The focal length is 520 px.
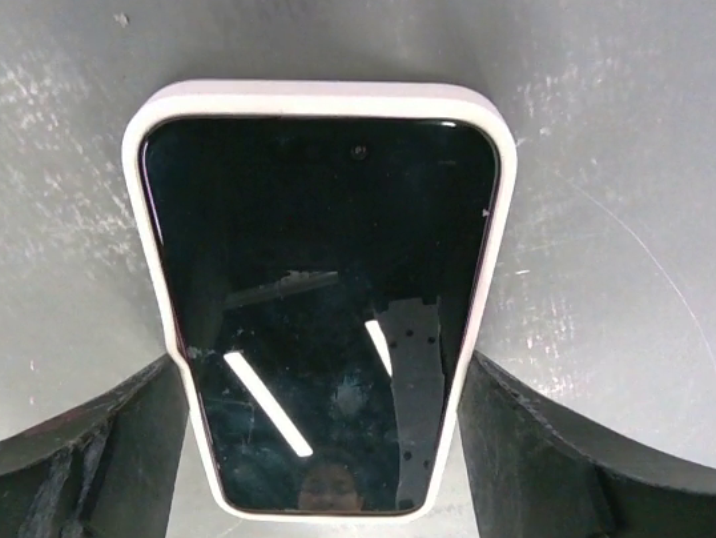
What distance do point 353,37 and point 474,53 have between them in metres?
0.023

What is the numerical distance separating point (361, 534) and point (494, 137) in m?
0.183

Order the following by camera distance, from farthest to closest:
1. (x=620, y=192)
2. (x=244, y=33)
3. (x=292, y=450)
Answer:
(x=292, y=450) → (x=620, y=192) → (x=244, y=33)

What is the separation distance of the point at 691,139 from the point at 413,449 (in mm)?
105

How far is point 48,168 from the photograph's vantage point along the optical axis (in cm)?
10.9

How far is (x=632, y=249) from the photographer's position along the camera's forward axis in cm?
12.8

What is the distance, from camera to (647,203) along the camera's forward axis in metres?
0.121

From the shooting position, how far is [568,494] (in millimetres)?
77

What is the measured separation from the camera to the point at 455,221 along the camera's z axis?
10.9cm

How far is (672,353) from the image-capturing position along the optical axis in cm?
15.2

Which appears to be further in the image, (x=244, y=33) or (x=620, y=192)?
(x=620, y=192)

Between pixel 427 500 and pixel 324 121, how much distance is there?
0.427 feet

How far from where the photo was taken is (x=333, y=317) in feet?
0.405

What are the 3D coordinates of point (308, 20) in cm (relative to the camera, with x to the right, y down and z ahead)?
(-0.9, -4.4, 9.4)

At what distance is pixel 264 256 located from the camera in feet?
0.371

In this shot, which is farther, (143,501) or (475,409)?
(475,409)

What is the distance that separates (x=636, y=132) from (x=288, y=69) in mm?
72

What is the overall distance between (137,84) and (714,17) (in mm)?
107

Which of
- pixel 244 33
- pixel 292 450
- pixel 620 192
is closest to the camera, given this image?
pixel 244 33

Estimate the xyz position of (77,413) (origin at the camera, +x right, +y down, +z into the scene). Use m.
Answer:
(-0.051, 0.026, 0.092)

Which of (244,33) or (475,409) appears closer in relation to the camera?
(244,33)

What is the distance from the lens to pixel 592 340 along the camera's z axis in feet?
0.485

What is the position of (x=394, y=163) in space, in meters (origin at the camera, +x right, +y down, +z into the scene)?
(0.007, -0.020, 0.101)
